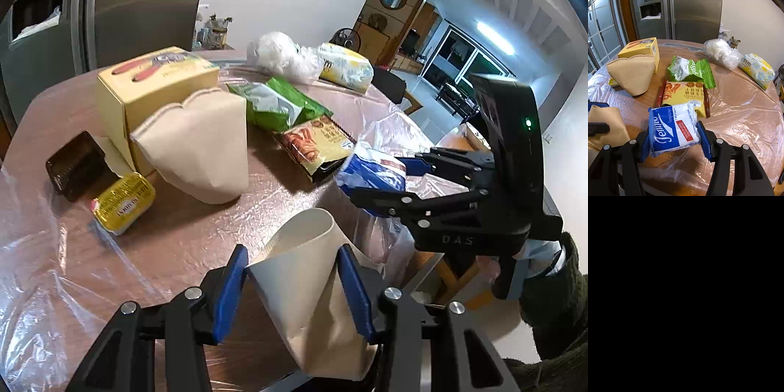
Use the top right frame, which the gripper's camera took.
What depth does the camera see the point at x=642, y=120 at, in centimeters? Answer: About 14.6 cm
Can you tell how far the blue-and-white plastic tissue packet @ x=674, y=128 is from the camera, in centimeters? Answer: About 9.2 cm
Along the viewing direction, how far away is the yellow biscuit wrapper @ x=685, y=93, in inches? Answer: About 5.9 in
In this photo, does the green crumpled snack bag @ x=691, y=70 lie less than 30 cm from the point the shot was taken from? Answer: Yep
